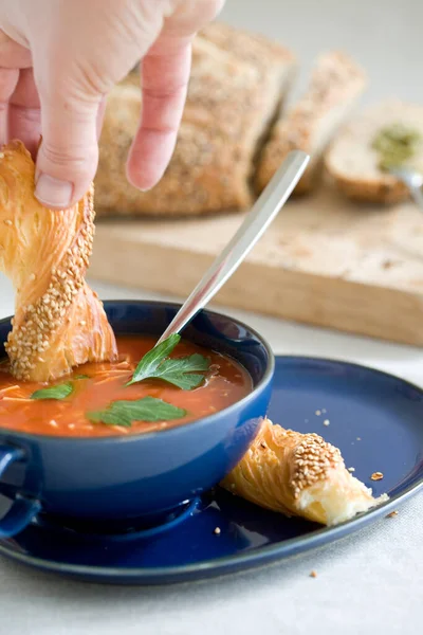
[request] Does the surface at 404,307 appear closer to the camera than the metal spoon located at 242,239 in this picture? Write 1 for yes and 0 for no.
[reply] 0
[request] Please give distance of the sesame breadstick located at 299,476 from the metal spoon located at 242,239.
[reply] 12.8 cm
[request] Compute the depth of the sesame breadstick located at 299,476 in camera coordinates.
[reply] 59.8 cm
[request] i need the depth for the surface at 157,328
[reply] 66.8 cm
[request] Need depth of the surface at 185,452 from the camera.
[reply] 56.2 cm
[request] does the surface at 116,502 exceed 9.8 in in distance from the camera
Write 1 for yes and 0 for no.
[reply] 1
